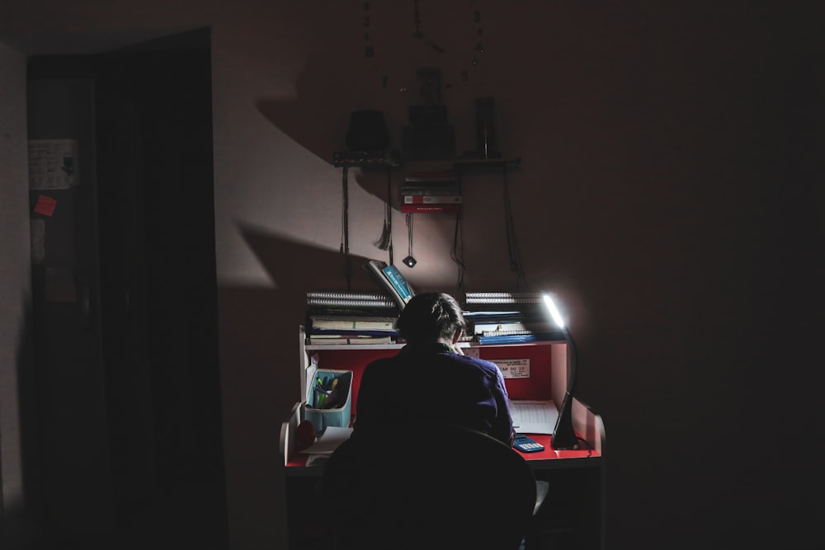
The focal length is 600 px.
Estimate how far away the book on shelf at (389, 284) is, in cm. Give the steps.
Endpoints: (369, 260), (405, 306)
Actual span ~ 22.4 cm
Span in the image = sqrt((405 - 369)**2 + (306 - 260)**2) = 58 px
Distance = focal length * actual span / span in the image = 600 * 22.4 / 58 = 231.7 cm
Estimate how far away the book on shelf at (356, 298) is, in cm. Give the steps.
Endpoints: (306, 300), (393, 300)
Actual span ~ 32.8 cm
Span in the image = 393 - 306 = 87 px
Distance = focal length * actual span / span in the image = 600 * 32.8 / 87 = 226.2 cm
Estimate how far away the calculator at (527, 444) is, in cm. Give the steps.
Endpoints: (514, 437), (544, 450)
Actual span ~ 10.8 cm
Span in the image = sqrt((544 - 514)**2 + (450 - 437)**2) = 33 px
Distance = focal length * actual span / span in the image = 600 * 10.8 / 33 = 196.4 cm
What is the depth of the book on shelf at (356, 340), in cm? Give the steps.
Endpoints: (307, 340), (393, 341)
Actual span ~ 32.4 cm
Span in the image = sqrt((393 - 307)**2 + (341 - 340)**2) = 86 px
Distance = focal length * actual span / span in the image = 600 * 32.4 / 86 = 226.0 cm
